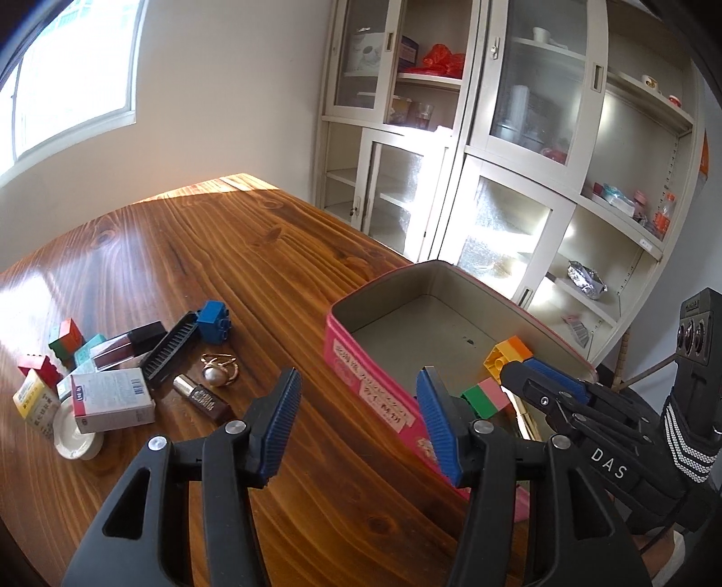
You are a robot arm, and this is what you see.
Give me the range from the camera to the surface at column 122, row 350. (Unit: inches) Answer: 7.5 inches
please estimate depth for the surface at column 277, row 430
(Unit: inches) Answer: 3.2 inches
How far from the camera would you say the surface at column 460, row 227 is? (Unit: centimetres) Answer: 100.9 centimetres
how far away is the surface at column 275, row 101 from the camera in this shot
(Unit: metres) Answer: 1.071 metres
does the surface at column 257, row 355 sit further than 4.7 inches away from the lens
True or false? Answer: true
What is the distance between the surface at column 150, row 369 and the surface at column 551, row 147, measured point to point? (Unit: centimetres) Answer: 108.5 centimetres
